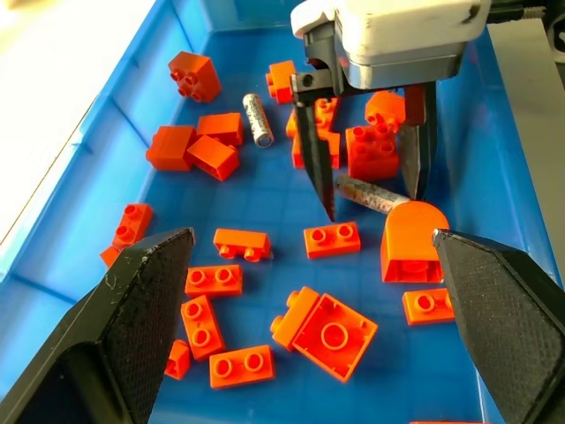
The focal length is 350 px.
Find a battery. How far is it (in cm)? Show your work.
Position in the image: (371, 195)
Edge pixels: (367, 206), (375, 185)
Apparent size = √((375 - 367)² + (206 - 185)²) = 22 px
True size ≈ 1.4 cm
Distance from the camera = focal length × true size / apparent size = 350 × 1.4 / 22 = 22.3 cm
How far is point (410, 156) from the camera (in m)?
0.197
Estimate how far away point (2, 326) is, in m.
0.149
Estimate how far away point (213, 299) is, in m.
0.192
